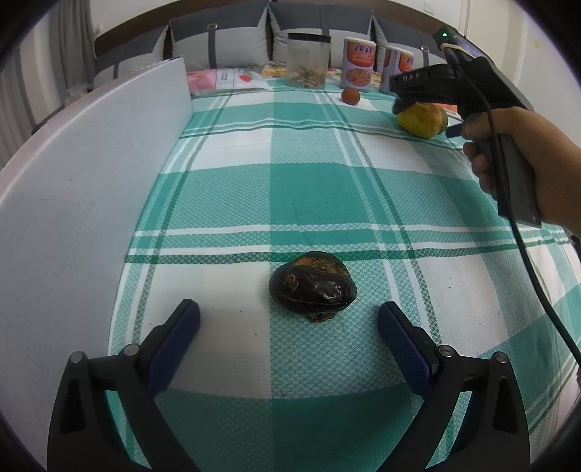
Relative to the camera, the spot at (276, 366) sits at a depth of 3.8 inches.
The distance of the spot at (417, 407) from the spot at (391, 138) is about 10.7 inches.
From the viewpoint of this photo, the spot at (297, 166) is 7.4 inches away.
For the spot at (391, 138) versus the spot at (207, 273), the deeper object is the spot at (391, 138).
